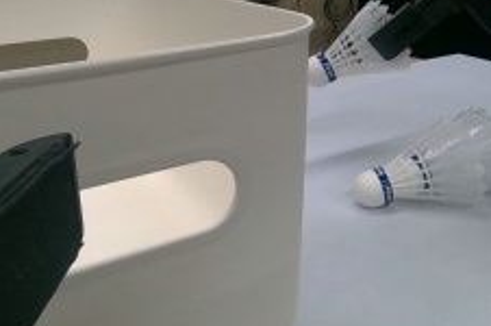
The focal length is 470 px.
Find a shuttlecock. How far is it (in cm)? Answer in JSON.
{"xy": [439, 170], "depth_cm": 32.2}
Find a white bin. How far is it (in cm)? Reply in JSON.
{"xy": [177, 98], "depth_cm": 13.9}
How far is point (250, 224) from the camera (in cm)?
17.2
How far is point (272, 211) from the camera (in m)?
0.178
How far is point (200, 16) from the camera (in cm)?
27.1
